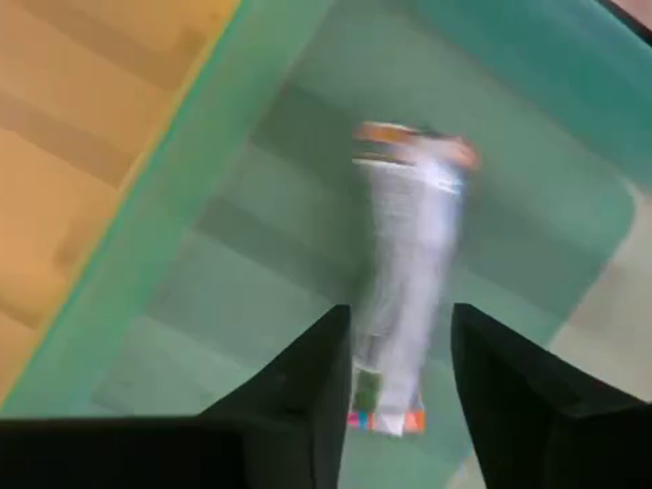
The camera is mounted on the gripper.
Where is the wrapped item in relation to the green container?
Inside it
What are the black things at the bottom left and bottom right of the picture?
Gripper fingers
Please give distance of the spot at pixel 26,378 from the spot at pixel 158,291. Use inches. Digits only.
2.7
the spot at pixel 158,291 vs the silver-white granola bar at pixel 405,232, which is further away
spot at pixel 158,291
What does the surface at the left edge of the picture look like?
It is an orange-tan surface with darker stripes across it.
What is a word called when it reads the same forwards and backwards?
It is called a palindrome.
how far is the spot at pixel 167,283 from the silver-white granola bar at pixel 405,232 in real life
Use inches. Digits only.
4.1
